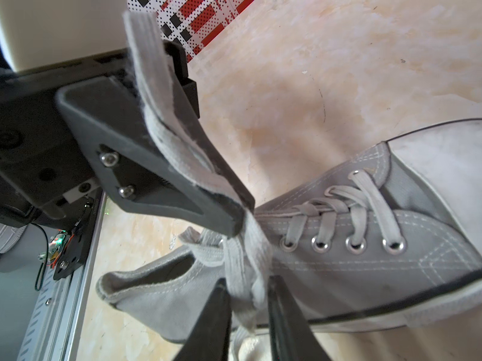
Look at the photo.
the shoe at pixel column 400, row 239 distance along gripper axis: 1.0 centimeters.
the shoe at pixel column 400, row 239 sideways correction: Right 7.1 centimeters.
